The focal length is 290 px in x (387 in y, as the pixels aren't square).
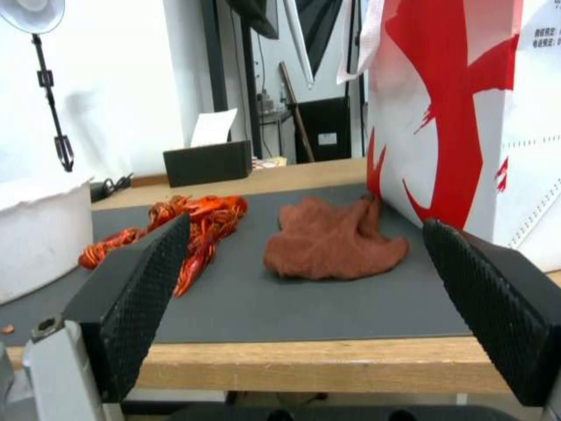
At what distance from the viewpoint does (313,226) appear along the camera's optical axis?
400 millimetres

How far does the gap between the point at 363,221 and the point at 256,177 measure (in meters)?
0.514

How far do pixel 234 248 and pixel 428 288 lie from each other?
0.861 ft

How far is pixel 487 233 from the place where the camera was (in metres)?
0.293

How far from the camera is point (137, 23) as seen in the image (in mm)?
935

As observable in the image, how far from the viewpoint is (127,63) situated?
0.971 meters

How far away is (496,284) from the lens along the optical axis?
0.271 ft

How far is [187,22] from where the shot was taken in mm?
1068

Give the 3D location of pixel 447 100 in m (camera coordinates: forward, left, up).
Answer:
(0.319, -0.186, 0.095)

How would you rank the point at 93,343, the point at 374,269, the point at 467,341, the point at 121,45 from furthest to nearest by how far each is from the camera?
the point at 121,45 > the point at 374,269 > the point at 467,341 > the point at 93,343

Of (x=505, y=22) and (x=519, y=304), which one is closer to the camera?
(x=519, y=304)

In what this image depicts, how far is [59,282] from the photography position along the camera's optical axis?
1.349 feet

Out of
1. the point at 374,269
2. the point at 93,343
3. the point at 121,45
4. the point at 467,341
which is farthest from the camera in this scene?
the point at 121,45

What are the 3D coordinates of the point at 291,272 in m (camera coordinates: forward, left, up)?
(0.334, -0.012, -0.051)

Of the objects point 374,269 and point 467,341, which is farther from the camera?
point 374,269

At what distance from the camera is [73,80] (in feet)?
3.245

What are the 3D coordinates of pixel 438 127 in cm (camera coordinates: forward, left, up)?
(33.7, -18.6, 7.7)

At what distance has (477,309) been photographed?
0.303 ft

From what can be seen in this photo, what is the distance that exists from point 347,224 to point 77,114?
1086 mm

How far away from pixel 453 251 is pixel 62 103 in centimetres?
127.9

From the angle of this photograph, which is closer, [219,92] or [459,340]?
[459,340]

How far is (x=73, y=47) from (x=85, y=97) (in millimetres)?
123

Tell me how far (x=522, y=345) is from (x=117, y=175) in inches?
48.02
